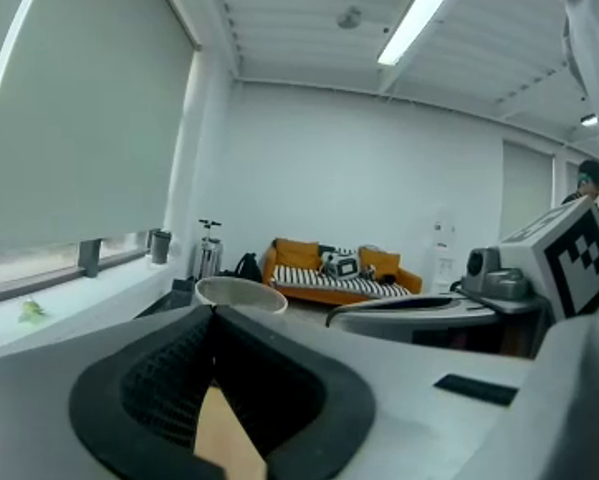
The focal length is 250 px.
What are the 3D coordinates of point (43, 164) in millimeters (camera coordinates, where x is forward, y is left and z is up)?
(688, 1124, 296)

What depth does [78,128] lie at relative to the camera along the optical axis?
0.843 m

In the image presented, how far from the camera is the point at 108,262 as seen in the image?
153.0 cm

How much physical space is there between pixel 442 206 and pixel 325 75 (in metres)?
2.531

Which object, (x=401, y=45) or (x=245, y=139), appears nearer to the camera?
(x=401, y=45)

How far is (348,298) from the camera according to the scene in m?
2.959

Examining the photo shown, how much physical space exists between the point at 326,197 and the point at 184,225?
6.512ft

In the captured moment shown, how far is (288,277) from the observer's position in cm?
295.0

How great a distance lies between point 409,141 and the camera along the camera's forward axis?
3565 mm

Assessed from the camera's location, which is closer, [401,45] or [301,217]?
[401,45]

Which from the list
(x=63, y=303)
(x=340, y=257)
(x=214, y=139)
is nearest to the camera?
(x=63, y=303)

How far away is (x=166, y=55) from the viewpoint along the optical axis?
1.487m

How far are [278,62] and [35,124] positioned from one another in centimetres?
322.4

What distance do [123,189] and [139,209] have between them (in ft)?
1.061

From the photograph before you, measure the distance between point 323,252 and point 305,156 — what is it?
4.334 ft

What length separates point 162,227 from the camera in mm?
2201

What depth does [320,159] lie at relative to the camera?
3.437 metres

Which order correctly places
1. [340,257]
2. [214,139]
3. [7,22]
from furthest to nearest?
[340,257] → [214,139] → [7,22]

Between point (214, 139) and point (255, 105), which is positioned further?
point (255, 105)

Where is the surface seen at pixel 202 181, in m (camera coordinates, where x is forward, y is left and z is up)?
(2.586, 1.064, 0.648)

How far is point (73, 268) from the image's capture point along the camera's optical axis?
3.892 ft

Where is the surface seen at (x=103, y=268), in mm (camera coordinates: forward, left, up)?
(1467, 1393, -283)

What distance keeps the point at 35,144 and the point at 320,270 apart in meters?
3.044
